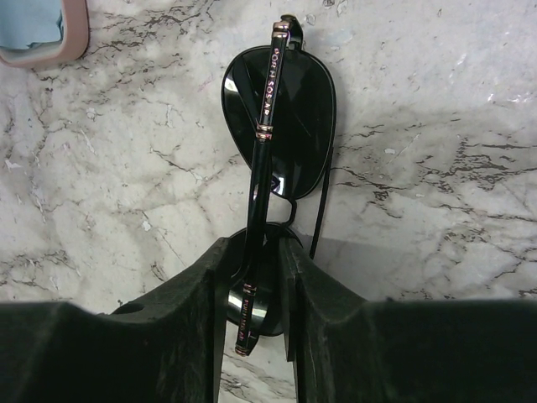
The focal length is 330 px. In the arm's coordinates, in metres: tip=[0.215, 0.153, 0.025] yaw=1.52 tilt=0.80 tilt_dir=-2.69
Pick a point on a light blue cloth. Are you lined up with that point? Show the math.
Light blue cloth: pixel (30, 23)
Going straight down, the gripper lands at: (254, 243)
Offset right in the image ≈ -0.144 m
Offset up in the image ≈ 0.111 m
Image right, in the arm's axes = (cos(yaw), sin(yaw)) = (cos(1.52), sin(1.52)) = (0.051, 0.999)
Image up, in the arm's axes = (-sin(yaw), cos(yaw)) = (-0.999, 0.051)
Move = offset right × image right + offset up × image up = -0.144 × (0.051, 0.999) + 0.111 × (-0.999, 0.051) = (-0.118, -0.138) m
Goal = tip + move = (0.215, 0.153) + (-0.118, -0.138) = (0.097, 0.015) m
Distance to move = √((-0.118)² + (-0.138)²) = 0.182 m
Lined up (within 0.02 m)? 0.182 ≥ 0.02, so no
